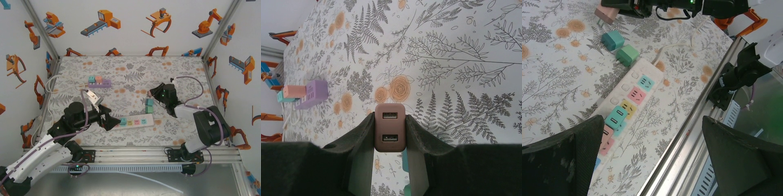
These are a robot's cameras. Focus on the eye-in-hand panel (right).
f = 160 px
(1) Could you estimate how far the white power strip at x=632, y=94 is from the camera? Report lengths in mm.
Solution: The white power strip at x=632, y=94 sits about 358 mm away.
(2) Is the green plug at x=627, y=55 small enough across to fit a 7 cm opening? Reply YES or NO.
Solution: YES
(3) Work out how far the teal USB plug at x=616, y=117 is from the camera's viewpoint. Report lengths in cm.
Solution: 28 cm, roughly.
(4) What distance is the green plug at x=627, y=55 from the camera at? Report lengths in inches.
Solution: Maybe 16 in.
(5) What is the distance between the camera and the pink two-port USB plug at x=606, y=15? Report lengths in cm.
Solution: 37 cm from the camera.
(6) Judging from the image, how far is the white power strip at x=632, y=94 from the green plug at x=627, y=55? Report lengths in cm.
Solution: Looks like 11 cm.
